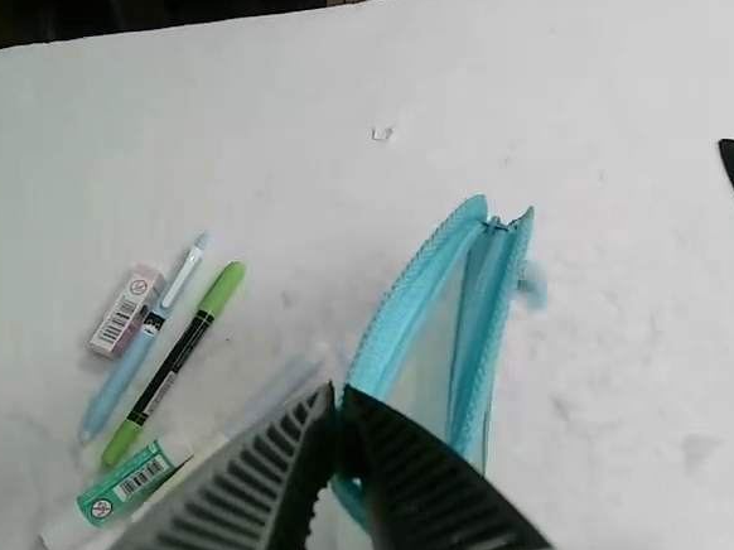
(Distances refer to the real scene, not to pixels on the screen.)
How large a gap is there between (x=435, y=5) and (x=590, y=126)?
17.5cm

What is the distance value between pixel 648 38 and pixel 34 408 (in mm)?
552

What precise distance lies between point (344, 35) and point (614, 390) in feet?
1.139

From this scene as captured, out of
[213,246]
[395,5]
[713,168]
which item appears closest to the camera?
[213,246]

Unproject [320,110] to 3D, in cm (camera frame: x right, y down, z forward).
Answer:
(-3.6, -12.8, 44.6)

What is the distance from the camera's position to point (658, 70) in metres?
0.487

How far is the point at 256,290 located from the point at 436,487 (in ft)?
0.957

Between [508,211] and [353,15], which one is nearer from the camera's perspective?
[508,211]

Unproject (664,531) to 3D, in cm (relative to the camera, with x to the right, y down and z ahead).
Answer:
(16.8, 14.5, 32.1)

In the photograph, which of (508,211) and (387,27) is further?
(387,27)

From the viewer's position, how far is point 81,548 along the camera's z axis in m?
0.301

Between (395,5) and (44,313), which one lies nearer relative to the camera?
(44,313)

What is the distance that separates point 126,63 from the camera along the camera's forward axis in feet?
1.490

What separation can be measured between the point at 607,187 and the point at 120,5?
1.075 meters

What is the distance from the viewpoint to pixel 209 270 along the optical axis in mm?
379

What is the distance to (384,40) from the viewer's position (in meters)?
0.483

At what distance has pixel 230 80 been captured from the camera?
0.454 m

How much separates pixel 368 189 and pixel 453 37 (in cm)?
17.5

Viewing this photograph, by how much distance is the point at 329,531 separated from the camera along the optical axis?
285 millimetres

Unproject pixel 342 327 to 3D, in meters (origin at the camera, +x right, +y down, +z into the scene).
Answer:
(-0.016, 0.034, 0.365)

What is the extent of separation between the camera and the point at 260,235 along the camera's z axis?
39.2 centimetres

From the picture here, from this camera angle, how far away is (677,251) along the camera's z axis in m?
0.407

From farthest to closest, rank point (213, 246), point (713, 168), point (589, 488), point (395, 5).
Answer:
point (395, 5) > point (713, 168) > point (213, 246) > point (589, 488)
